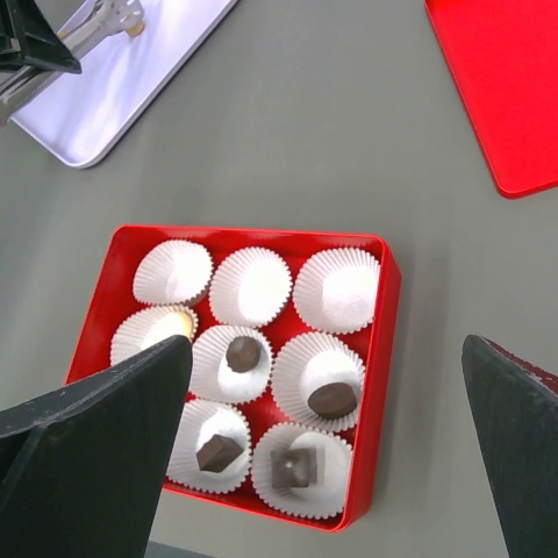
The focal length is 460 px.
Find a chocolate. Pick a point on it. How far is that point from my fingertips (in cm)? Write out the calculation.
Where the fingertips would meet: at (325, 344), depth ~ 14.9 cm
Chocolate: at (333, 401), depth ~ 34.1 cm
Forward = object depth - fingertip depth = 34.1 - 14.9 = 19.2 cm
Right of the fingertips ~ 0.1 cm
Down from the fingertips ~ 6.9 cm
Straight-line distance = sqrt(forward**2 + right**2 + down**2) = sqrt(19.2**2 + 0.1**2 + 6.9**2) = 20.4 cm
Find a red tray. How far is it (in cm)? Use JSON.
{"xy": [113, 302], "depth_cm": 40.1}
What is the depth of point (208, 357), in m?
0.38
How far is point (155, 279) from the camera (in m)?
0.42
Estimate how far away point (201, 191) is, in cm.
46.5
